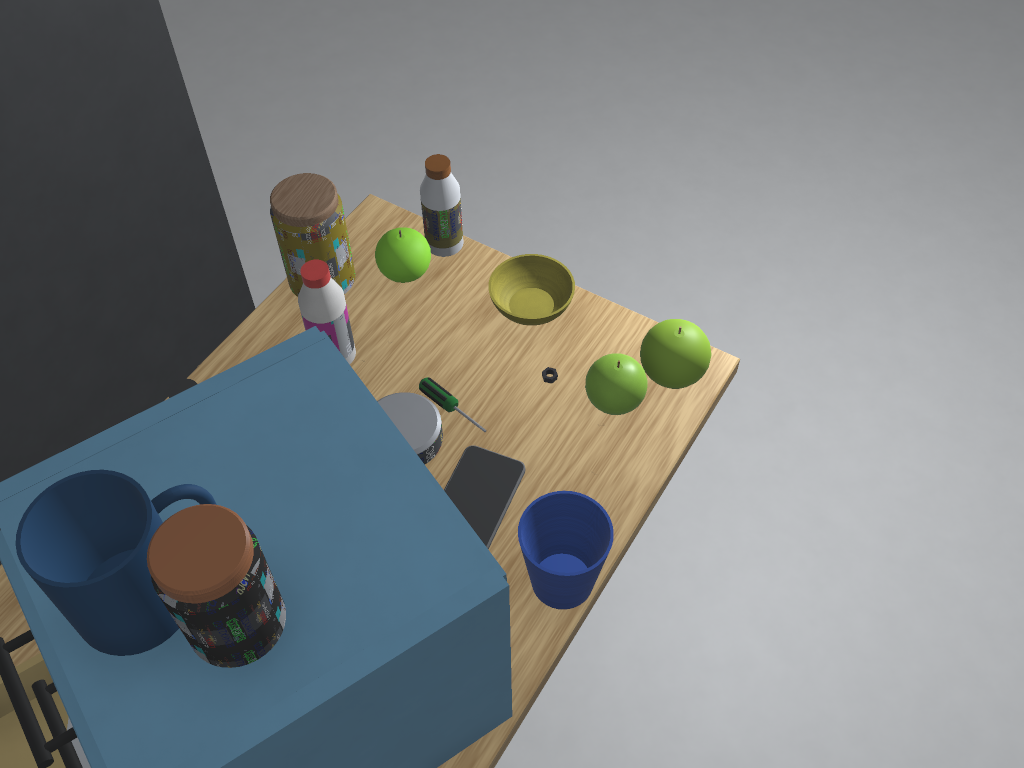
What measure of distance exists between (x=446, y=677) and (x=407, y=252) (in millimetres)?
589

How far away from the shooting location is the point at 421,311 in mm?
1269

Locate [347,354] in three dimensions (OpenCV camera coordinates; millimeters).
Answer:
(-189, -34, 1206)

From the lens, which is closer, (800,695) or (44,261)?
(44,261)

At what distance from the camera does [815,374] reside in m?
2.213

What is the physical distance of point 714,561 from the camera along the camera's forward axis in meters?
1.957

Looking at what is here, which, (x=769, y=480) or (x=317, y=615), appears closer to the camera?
(x=317, y=615)

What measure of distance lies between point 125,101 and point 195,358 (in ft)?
1.644

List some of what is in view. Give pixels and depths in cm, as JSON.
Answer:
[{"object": "bottle", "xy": [325, 307], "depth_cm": 113.3}, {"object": "jar", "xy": [311, 228], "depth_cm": 117.6}]

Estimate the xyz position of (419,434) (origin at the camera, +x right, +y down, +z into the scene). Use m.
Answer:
(-0.099, 0.054, 1.121)

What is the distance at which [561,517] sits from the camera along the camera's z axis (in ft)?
3.368

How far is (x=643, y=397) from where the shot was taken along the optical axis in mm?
1152

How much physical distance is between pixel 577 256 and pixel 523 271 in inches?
45.59

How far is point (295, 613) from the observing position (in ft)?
2.435

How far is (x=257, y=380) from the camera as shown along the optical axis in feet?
2.836

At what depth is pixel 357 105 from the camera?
2.746 m

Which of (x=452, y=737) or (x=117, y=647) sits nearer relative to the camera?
(x=117, y=647)

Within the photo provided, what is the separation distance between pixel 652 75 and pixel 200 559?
242.8 centimetres
